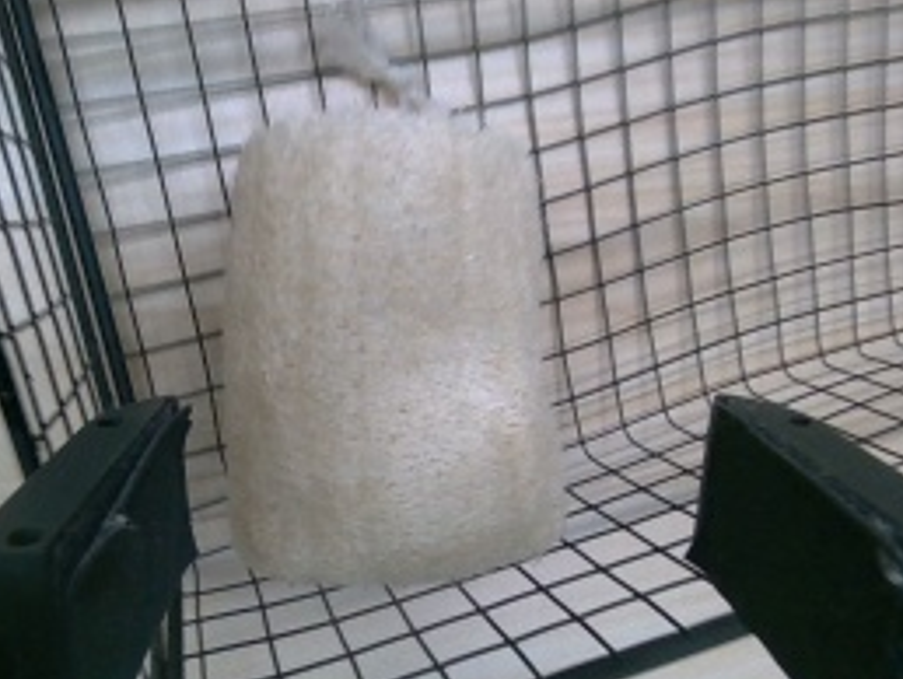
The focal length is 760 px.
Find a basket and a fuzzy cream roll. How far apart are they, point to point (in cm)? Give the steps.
Basket: at (820, 141), depth ~ 20.7 cm
Fuzzy cream roll: at (393, 470), depth ~ 12.3 cm
Difference across the image ~ 14.5 cm
Depth difference = 20.7 - 12.3 = 8.4 cm
Straight-line distance = sqrt(difference across the image**2 + depth difference**2) = sqrt(14.5**2 + 8.4**2) = 16.8 cm
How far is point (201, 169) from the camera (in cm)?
16.7
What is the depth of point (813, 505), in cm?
7.7
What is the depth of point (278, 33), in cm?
16.6
